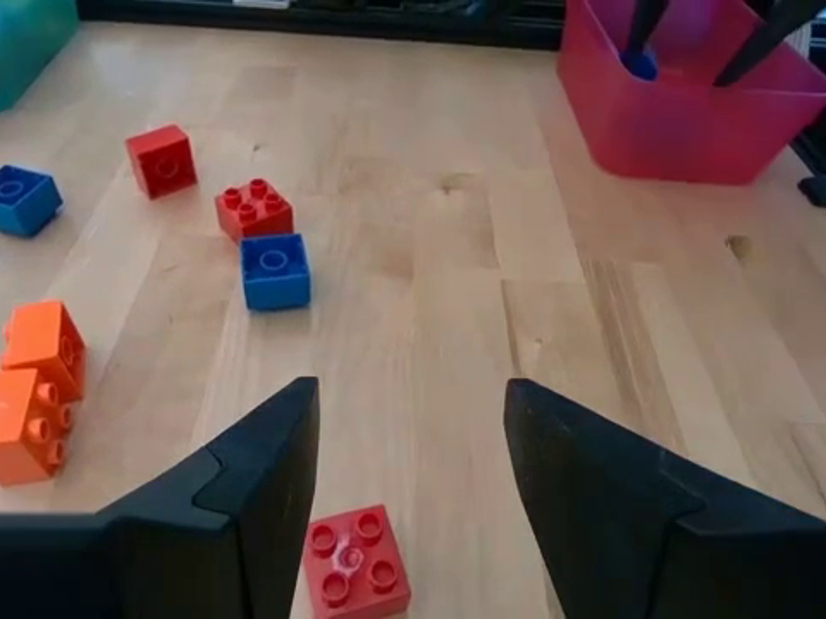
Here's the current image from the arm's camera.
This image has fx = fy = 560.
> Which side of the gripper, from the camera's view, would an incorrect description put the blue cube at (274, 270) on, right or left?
Right
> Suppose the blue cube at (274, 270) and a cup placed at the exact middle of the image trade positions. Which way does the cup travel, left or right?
Left
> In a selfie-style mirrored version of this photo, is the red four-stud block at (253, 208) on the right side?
Yes
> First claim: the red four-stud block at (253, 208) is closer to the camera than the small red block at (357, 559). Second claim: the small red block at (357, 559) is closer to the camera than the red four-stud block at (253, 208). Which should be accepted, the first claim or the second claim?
The second claim
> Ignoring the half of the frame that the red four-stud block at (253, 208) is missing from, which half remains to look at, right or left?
Left
